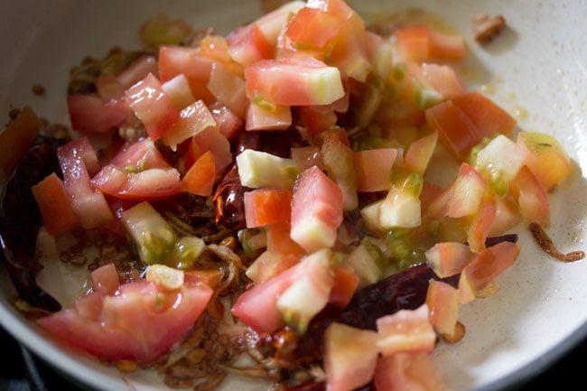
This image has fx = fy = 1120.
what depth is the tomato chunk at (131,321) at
Roughly 0.271 m from the viewpoint.
